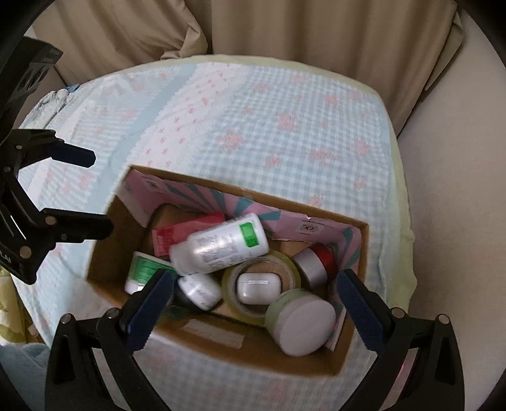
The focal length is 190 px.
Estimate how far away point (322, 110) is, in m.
0.362
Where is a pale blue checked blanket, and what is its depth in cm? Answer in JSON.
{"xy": [284, 126], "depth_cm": 34.3}
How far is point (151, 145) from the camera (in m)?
0.346
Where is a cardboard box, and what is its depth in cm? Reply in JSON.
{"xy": [338, 354], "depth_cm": 13.4}
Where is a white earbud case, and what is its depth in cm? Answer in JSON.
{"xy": [259, 287], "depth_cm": 22.1}
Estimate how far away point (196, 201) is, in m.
0.244
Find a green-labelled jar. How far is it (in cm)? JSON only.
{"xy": [142, 272], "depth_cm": 19.0}
